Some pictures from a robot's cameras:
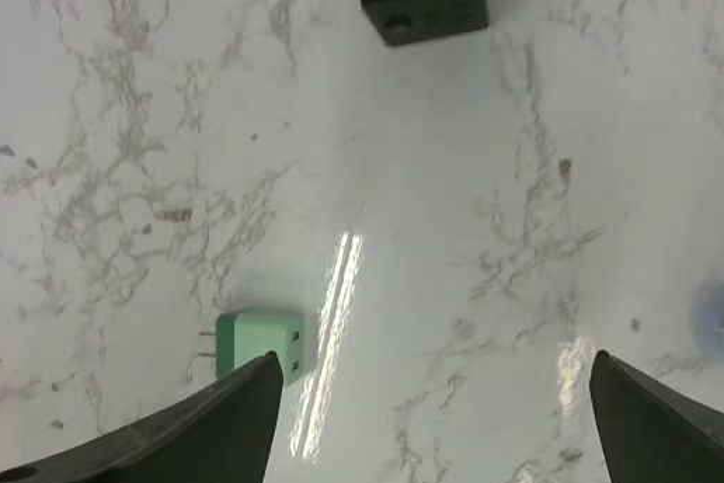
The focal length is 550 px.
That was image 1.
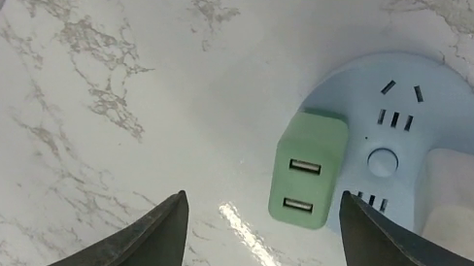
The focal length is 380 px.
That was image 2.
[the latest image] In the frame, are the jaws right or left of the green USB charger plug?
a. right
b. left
b
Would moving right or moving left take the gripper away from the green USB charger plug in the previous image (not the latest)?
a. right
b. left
a
